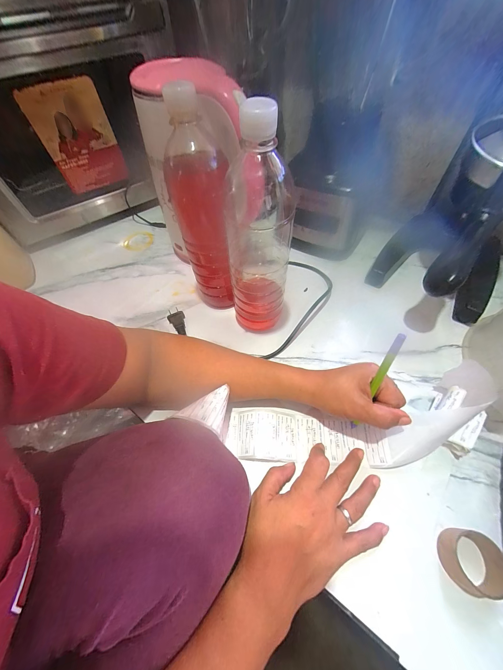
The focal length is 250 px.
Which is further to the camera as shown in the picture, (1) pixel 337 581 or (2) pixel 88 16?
(2) pixel 88 16

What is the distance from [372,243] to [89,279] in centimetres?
56.8

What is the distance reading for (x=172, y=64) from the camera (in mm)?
329

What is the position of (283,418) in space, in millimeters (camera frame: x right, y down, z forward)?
(41, 106, 316)

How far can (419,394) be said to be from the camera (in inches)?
13.09

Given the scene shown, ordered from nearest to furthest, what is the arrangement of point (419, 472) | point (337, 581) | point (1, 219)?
point (337, 581) → point (419, 472) → point (1, 219)

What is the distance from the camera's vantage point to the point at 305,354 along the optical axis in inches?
14.67

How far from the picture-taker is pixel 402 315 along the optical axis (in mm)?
401

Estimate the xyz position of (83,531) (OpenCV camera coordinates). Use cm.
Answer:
(-12.5, 14.6, 18.6)

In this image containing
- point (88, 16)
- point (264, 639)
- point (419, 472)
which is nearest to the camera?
point (264, 639)

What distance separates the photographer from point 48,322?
19.6 centimetres

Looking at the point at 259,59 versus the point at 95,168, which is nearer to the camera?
the point at 259,59

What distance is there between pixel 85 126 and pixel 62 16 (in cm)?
12.5

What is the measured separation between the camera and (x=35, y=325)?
0.600 ft

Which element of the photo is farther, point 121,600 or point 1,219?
point 1,219

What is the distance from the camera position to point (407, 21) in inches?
11.68

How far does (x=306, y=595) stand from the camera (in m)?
0.216

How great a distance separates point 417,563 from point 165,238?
2.103 feet

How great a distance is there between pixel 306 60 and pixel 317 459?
684 mm

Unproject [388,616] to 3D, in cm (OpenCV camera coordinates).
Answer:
(12.2, 25.2, 22.4)

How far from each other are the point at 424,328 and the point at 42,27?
70.2cm

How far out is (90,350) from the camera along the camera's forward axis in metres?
0.219

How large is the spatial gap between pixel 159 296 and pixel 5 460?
0.325 meters
